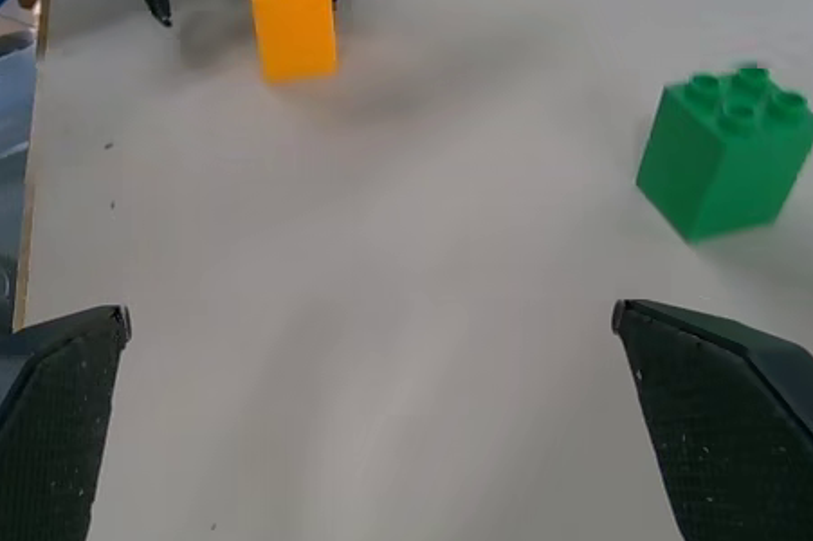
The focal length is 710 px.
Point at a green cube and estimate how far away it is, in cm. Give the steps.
Location: (732, 136)
Opposite edges: (680, 233), (762, 68)
Apparent size = sqrt((762 - 680)^2 + (233 - 68)^2) = 184 px
Physical size ≈ 5.2 cm
Depth = focal length * physical size / apparent size = 710 * 5.2 / 184 = 20.1 cm
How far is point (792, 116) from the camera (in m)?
0.192
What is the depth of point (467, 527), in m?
0.161
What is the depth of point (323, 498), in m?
0.172
